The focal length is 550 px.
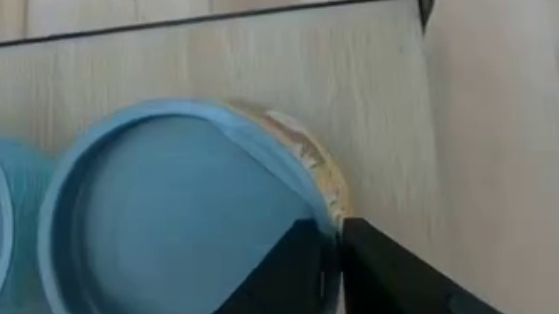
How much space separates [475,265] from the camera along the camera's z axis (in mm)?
182

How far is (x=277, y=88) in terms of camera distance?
0.511ft

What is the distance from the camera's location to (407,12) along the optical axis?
0.504 ft

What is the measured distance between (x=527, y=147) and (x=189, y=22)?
11.9cm

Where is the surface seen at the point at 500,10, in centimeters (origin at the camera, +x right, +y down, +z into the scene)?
(7.9, -5.2, 19.5)

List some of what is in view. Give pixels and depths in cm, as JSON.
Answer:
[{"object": "tan-labelled can", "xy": [176, 245], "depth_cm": 11.6}]

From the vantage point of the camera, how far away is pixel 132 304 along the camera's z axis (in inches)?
4.60

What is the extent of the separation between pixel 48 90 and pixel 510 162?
15.2 centimetres

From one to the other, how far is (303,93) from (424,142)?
0.118 ft

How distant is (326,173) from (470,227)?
83 mm

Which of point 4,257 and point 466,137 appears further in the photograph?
point 466,137

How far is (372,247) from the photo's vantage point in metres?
0.091

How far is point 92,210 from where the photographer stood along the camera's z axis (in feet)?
0.390

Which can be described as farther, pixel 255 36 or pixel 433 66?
pixel 433 66

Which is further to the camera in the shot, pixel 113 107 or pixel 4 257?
pixel 113 107

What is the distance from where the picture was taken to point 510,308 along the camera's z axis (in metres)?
0.179

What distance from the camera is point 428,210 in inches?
5.71

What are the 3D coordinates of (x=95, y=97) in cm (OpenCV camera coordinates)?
(-5.5, -1.8, 16.3)
